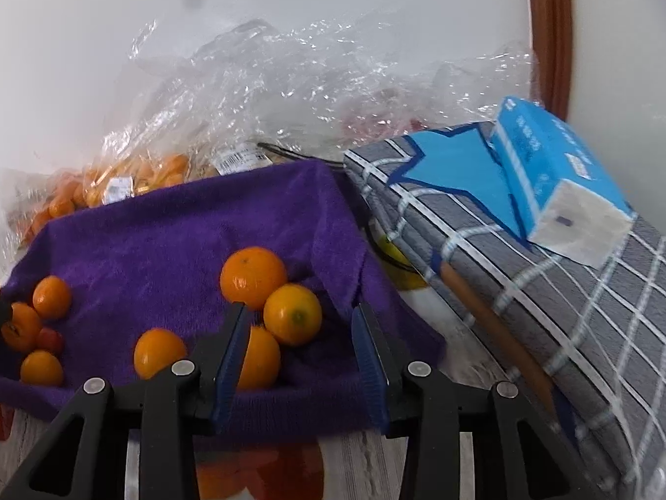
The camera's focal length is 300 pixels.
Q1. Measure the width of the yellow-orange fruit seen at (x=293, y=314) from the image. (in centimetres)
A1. I'd estimate 3.2 centimetres.

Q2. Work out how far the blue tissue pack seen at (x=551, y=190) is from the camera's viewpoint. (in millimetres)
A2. Estimated at 138 millimetres.

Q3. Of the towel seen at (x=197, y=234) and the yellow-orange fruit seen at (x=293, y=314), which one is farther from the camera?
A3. It's the towel.

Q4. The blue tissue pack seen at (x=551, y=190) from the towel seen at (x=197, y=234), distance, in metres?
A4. Roughly 0.276 metres.

